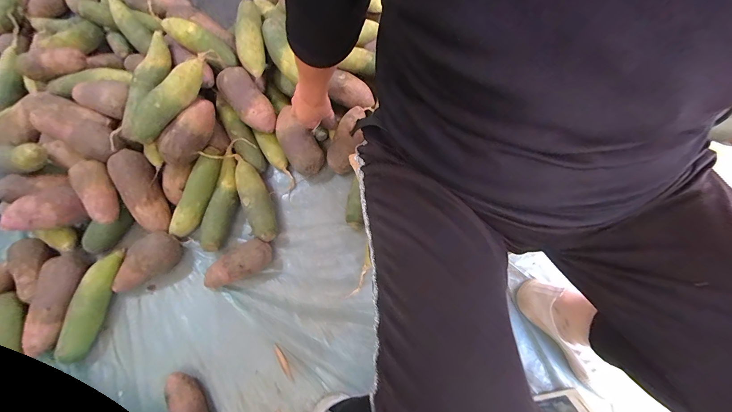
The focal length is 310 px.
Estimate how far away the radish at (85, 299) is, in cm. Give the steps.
Edge pixels: (105, 255), (69, 363)
True span ≈ 22.2 cm
Apparent span = √((105 − 69)² + (363 − 255)²) = 114 px
Depth = focal length × true span / apparent span = 310 × 22.2 / 114 = 60.4 cm
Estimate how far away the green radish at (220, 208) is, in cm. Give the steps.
Edge pixels: (234, 158), (205, 251)
True span ≈ 20.9 cm
Apparent span = √((234 − 205)² + (251 − 158)²) = 97 px
Depth = focal length × true span / apparent span = 310 × 20.9 / 97 = 66.8 cm
